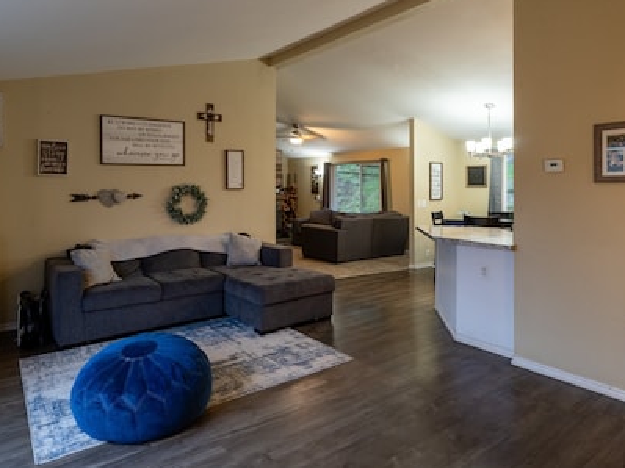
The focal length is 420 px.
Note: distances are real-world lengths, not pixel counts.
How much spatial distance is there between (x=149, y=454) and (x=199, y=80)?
4.16 m

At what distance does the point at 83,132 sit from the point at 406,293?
172 inches

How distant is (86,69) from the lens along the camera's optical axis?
4025 millimetres

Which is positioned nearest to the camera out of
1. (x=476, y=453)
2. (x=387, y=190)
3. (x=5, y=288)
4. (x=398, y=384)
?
(x=476, y=453)

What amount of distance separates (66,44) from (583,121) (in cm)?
390

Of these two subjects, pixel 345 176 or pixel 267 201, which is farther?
pixel 345 176

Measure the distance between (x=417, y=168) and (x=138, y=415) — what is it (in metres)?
6.49

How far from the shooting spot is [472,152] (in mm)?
6487

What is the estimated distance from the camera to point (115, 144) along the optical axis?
4.44 metres

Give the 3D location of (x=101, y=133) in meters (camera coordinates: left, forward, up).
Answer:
(2.30, 4.34, 1.09)

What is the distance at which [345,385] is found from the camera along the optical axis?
3114 millimetres

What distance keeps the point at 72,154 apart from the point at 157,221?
1.18 metres

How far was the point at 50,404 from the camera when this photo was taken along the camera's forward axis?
264cm

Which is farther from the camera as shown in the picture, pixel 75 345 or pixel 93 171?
pixel 93 171

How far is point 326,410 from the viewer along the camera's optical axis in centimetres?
276

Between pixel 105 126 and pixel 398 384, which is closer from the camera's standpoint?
pixel 398 384

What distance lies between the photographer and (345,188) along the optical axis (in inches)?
433

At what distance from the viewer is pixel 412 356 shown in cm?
369

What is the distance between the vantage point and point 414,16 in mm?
4289

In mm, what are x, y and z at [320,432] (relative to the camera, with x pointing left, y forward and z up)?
(-28, 2523, -1109)

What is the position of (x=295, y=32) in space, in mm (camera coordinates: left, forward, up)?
(192, 4327, 2147)

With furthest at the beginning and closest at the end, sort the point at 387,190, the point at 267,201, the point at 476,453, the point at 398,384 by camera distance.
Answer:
the point at 387,190, the point at 267,201, the point at 398,384, the point at 476,453

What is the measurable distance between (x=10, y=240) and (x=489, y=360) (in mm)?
4450
